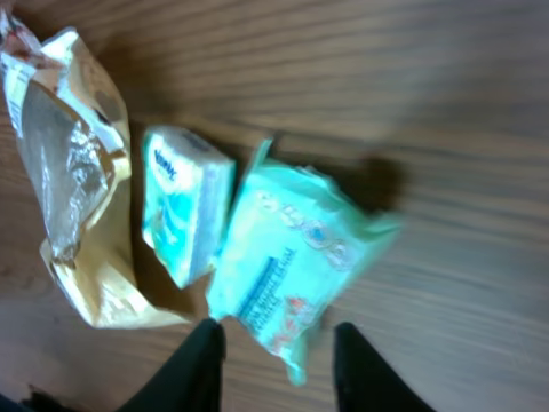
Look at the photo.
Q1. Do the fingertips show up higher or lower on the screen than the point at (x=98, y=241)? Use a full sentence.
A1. In the 2D image, the fingertips appear lower than the point at (x=98, y=241).

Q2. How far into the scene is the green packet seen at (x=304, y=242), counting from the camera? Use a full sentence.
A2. The depth of the green packet seen at (x=304, y=242) is 179 mm.

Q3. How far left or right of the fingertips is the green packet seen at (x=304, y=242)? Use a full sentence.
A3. Relative to the jaws, the side-to-side position of the green packet seen at (x=304, y=242) is 8 mm right.

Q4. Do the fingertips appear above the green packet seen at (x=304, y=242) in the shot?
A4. No.

